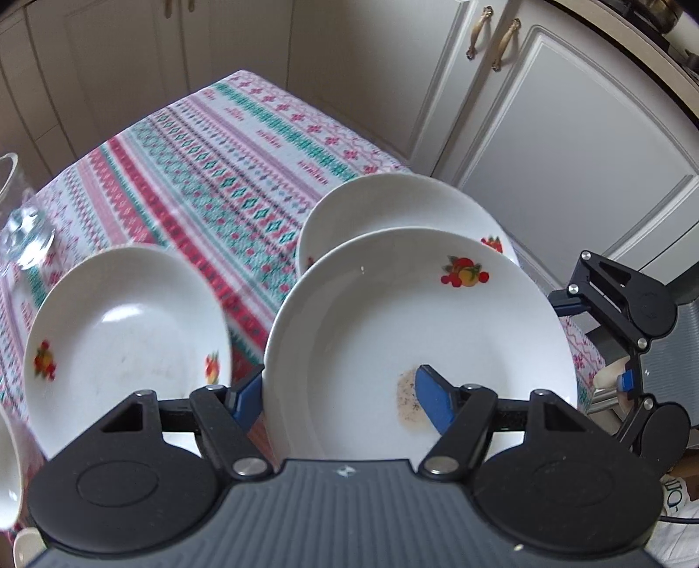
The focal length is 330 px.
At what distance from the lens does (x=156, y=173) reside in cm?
27.6

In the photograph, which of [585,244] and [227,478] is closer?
[227,478]

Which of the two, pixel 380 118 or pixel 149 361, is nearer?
pixel 149 361

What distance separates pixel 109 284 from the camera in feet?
0.675

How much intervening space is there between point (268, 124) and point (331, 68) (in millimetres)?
705

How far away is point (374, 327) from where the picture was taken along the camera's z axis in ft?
0.565

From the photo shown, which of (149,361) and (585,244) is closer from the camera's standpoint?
(149,361)

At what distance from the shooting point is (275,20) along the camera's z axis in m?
0.713

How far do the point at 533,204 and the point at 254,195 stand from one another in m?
0.697

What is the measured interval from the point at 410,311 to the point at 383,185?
132 mm

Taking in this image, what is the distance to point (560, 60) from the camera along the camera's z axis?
0.402 meters

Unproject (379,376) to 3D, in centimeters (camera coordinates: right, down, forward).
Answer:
(1.7, 4.3, 16.6)

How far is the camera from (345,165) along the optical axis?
0.309m

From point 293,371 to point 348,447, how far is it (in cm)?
4.6

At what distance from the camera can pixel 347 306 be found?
16.8 cm

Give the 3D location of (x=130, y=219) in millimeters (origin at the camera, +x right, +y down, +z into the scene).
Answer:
(-200, -69, 249)

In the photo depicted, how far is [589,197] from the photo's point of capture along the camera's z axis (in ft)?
1.821

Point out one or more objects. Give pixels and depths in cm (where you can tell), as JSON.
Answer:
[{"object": "brown speckled stain", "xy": [408, 402]}, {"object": "white plate", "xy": [415, 323], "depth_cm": 17.8}, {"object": "patterned tablecloth", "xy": [209, 174], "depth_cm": 28.3}]
